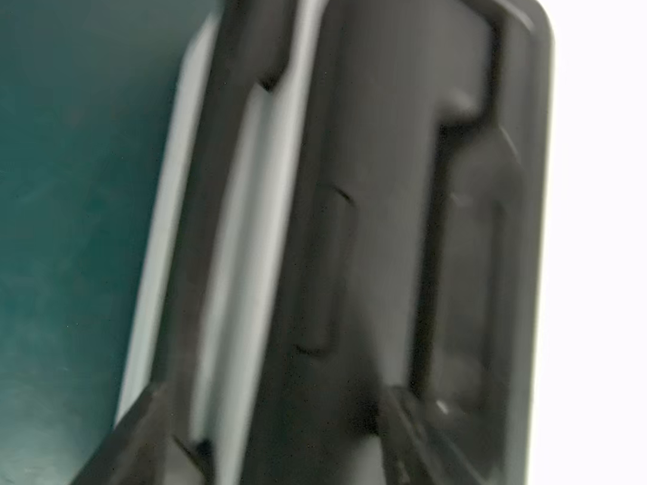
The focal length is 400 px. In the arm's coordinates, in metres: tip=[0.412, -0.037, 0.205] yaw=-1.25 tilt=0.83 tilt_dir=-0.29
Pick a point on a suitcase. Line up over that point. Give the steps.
Suitcase: at (467, 335)
Going straight down, the gripper lands at: (271, 409)
Gap right in the picture ≈ 0.046 m
Gap up in the picture ≈ 0.016 m
Picture right, in the arm's axes = (cos(yaw), sin(yaw)) = (cos(-1.25), sin(-1.25)) = (0.315, -0.949)
Picture up, in the arm's axes = (-sin(yaw), cos(yaw)) = (0.949, 0.315)
Move = gap right × picture right + gap up × picture up = 0.046 × (0.315, -0.949) + 0.016 × (0.949, 0.315) = (0.030, -0.039) m
New position = tip + move = (0.412, -0.037) + (0.030, -0.039) = (0.442, -0.076) m
Distance to move = √(0.030² + (-0.039)²) = 0.049 m
Already lined up (within 0.02 m)? 0.049 ≥ 0.02, so no
